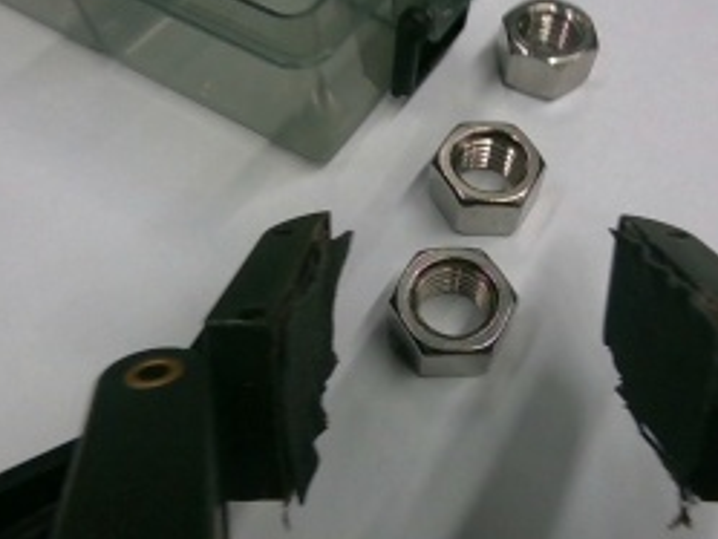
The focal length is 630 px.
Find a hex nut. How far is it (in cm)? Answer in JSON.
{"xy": [549, 33], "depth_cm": 14.8}
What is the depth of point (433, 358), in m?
0.11
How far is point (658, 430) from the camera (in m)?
0.08
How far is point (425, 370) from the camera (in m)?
0.11
